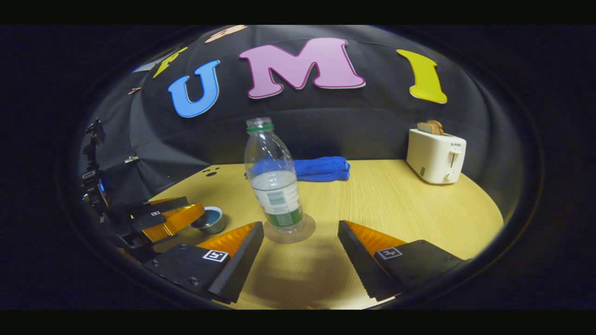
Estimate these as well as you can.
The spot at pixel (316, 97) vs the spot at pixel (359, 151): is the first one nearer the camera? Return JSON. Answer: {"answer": true}
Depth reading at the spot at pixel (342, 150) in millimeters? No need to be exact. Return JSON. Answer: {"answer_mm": 599}
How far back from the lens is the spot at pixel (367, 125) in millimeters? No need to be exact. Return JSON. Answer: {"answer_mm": 508}
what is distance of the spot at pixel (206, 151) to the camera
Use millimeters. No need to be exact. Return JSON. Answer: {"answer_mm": 712}
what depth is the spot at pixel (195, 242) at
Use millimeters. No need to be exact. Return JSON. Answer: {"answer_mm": 260}
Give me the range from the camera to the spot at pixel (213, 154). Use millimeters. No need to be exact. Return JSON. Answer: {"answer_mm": 723}
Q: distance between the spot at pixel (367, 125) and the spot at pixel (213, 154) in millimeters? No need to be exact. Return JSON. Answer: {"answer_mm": 747}
